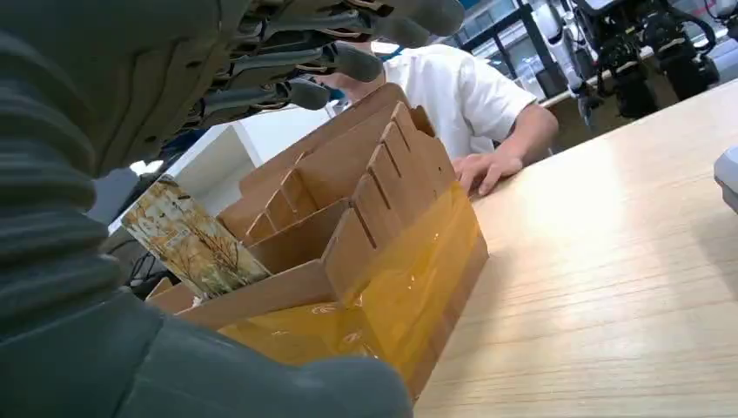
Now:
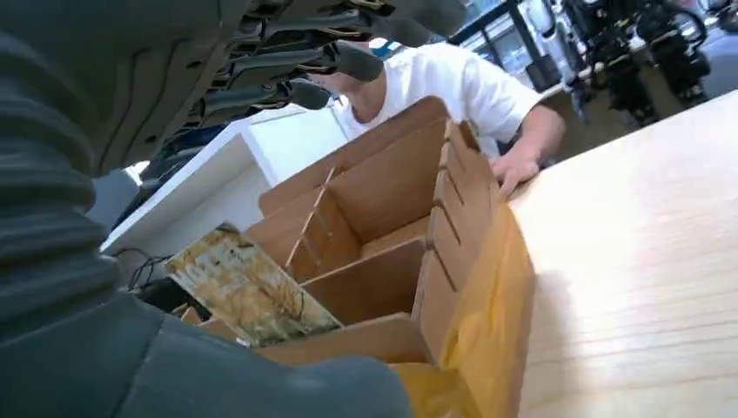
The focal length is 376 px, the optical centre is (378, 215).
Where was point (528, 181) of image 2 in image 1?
[511, 176]
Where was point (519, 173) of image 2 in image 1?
[501, 168]
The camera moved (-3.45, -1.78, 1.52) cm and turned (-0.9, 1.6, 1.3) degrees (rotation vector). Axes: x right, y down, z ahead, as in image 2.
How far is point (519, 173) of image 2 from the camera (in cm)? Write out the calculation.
In image 1: (501, 168)
Lens distortion: small
Without the rotation = (501, 168) rotated by (0.9, -1.6, -1.3) degrees = (489, 160)
Parallax in x = 489 − 519 = -30 px
Pixels from centre = 489 − 378 = 111 px
Depth = (focal length × move right − pixels from centre × move ahead) / parallax = (376 × (-3.45) − 111 × 1.52) / (-30) = (-1297.2 − 168.72) / (-30) = -1465.92 / (-30) = 48.9 cm
